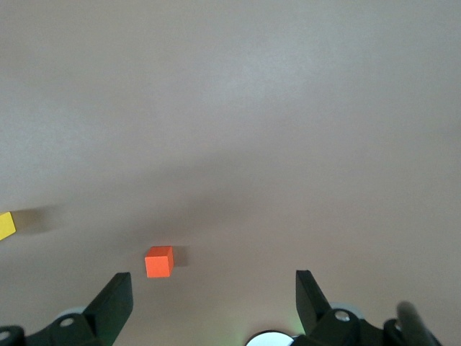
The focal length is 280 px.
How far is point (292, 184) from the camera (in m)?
0.61
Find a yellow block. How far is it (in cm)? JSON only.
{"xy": [7, 225], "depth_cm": 60.8}
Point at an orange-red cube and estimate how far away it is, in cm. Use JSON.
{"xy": [159, 257], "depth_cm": 59.7}
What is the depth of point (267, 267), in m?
0.65
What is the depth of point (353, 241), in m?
0.64
